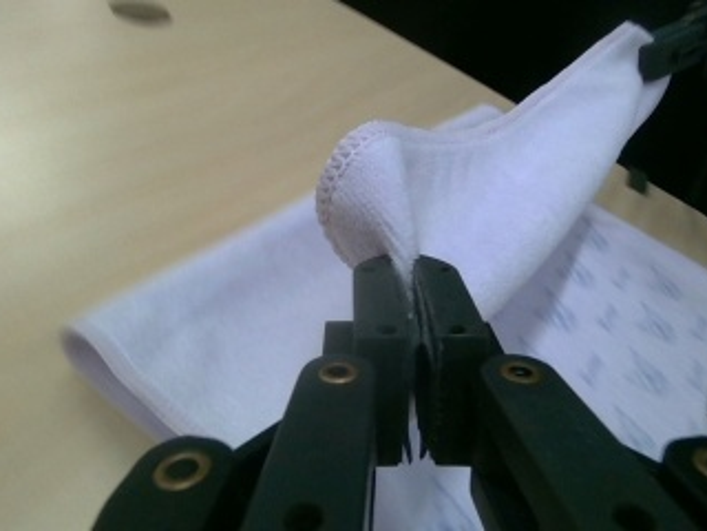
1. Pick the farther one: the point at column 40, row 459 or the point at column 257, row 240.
the point at column 257, row 240
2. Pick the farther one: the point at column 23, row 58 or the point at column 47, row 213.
the point at column 23, row 58
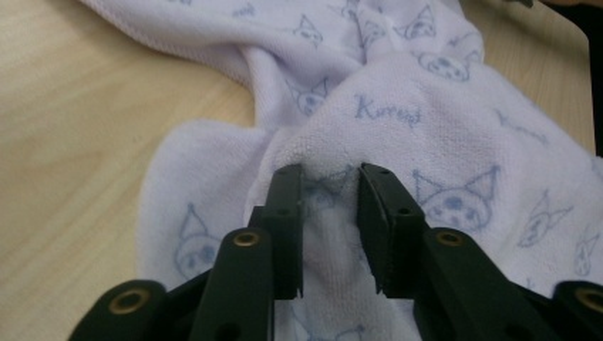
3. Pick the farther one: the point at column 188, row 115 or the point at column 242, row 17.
the point at column 242, row 17
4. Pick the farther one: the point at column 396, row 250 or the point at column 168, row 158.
the point at column 168, row 158
